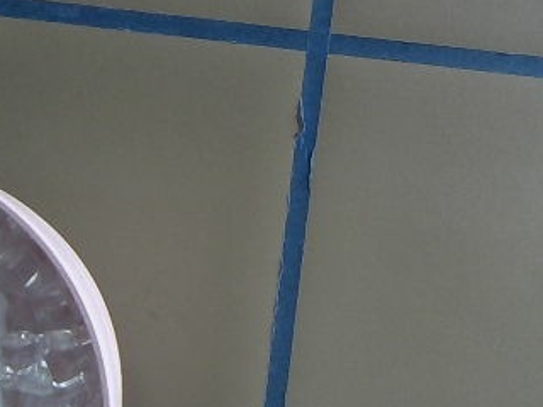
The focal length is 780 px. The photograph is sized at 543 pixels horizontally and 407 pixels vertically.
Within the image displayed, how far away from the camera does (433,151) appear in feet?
1.222

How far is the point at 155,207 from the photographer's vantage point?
388 millimetres

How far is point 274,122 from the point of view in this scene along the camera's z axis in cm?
38.0

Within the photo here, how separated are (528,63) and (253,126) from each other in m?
0.137

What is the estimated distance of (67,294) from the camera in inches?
13.41

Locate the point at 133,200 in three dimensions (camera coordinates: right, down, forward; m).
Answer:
(-0.066, -0.002, 0.389)

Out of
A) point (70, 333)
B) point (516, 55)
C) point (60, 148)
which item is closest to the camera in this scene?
point (70, 333)

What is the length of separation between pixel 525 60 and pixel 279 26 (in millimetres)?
120

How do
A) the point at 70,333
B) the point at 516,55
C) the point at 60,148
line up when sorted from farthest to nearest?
the point at 60,148 → the point at 516,55 → the point at 70,333

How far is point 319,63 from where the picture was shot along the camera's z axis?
1.235ft

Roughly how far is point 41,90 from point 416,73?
0.181 m

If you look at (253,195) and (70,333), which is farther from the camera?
(253,195)

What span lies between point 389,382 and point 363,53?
0.523 ft

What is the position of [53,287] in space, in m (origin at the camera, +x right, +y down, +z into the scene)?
(-0.090, 0.035, 0.342)

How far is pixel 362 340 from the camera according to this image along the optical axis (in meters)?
0.380

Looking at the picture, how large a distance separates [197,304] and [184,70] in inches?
4.45

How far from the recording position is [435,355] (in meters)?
0.377

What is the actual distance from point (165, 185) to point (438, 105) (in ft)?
0.451

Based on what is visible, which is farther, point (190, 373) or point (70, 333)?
point (190, 373)

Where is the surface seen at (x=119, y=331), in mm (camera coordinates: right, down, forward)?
(-72, 61, 393)

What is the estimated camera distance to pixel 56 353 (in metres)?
0.339

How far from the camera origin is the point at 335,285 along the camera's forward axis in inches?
14.97
